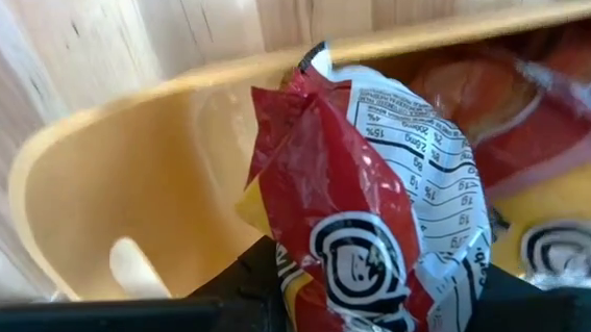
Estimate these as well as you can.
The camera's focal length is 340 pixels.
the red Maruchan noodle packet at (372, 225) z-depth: 0.06 meters
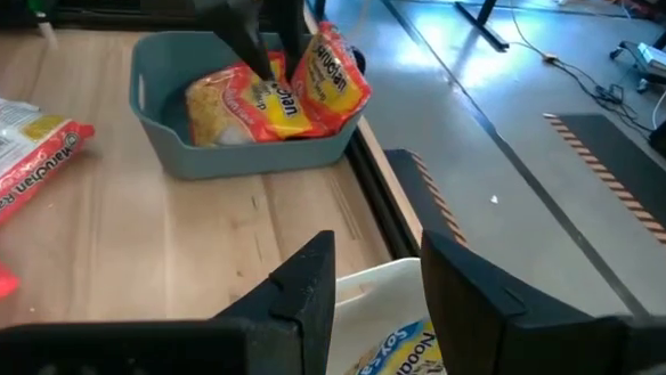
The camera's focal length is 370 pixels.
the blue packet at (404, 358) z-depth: 0.21 meters
